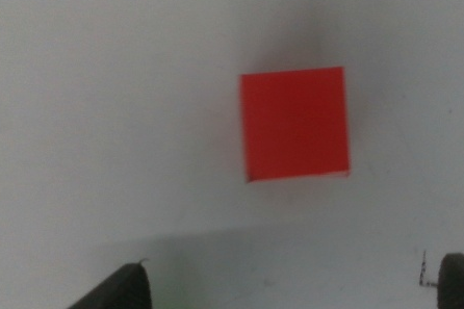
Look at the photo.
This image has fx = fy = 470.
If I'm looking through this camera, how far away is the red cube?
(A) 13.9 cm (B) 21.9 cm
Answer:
B
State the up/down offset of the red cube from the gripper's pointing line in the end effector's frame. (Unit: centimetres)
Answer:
1.0 cm up
